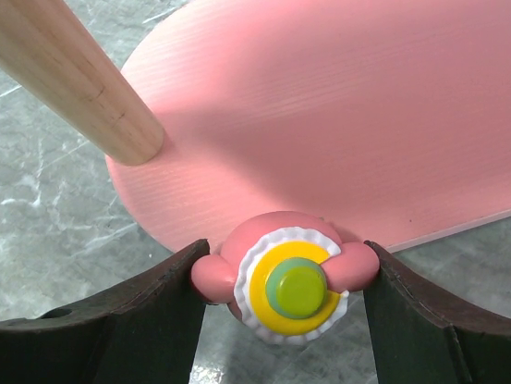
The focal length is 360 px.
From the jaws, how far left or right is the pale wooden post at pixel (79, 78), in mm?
left by 67 millimetres
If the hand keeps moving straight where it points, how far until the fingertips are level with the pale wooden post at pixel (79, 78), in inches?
1.0 inches
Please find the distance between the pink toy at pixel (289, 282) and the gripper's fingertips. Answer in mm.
47 millimetres
